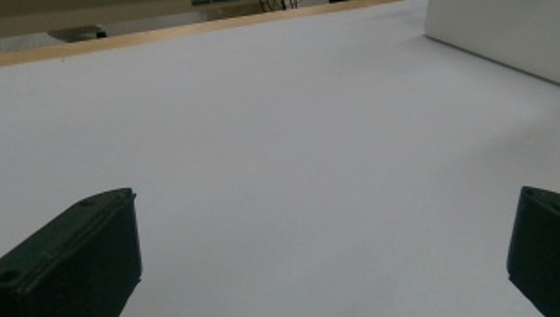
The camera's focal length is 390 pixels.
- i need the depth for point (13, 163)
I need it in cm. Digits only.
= 23.3
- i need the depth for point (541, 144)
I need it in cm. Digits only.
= 28.7
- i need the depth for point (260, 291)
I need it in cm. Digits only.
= 16.9
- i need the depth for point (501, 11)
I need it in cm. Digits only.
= 39.3
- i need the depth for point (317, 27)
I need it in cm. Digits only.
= 48.4
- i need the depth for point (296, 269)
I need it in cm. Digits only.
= 18.0
